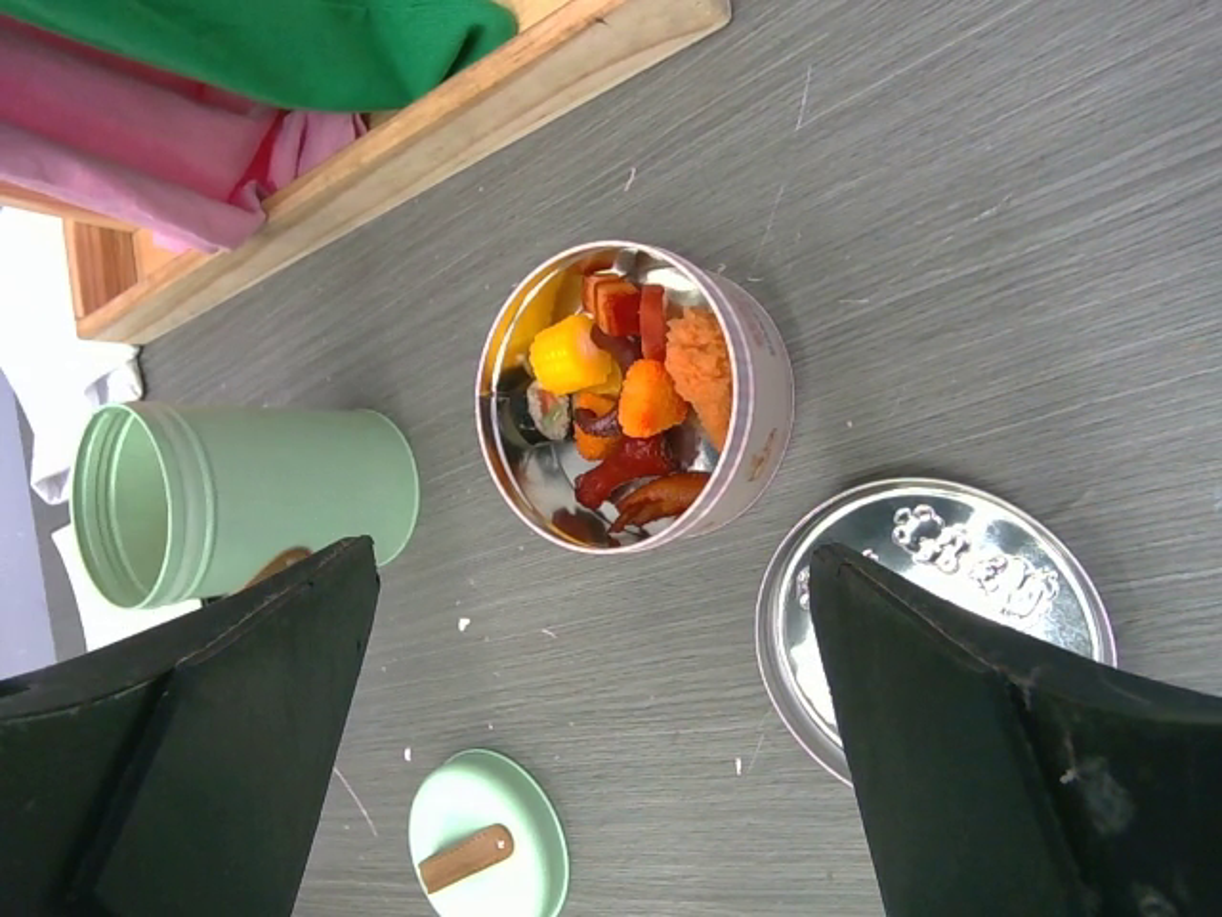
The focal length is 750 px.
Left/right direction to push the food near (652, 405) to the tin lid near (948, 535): right.
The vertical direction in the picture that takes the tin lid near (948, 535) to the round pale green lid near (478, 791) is down.
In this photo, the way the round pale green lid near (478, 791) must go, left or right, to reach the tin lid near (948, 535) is right.
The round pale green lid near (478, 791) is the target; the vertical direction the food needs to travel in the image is down.
